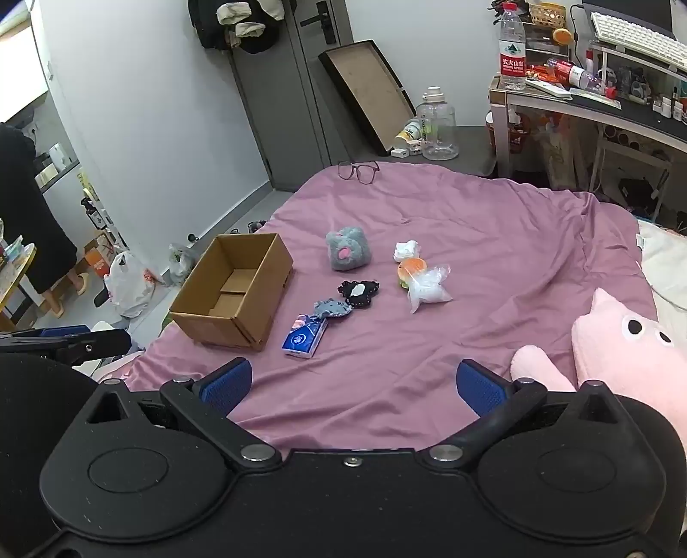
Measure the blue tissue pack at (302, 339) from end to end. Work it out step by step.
Actual span: about 7.2 cm
Edge pixels: (295, 356), (313, 315)
Span in pixels = sqrt((313 - 295)^2 + (356 - 315)^2) = 45 px
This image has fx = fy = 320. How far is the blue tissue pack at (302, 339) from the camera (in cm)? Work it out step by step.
Depth = focal length * actual span / span in pixels = 320 * 7.2 / 45 = 51.2 cm
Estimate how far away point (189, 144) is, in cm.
140.0
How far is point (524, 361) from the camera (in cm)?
36.3
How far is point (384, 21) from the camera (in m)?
0.94
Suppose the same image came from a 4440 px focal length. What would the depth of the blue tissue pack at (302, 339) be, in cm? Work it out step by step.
Depth = focal length * actual span / span in pixels = 4440 * 7.2 / 45 = 710.4 cm
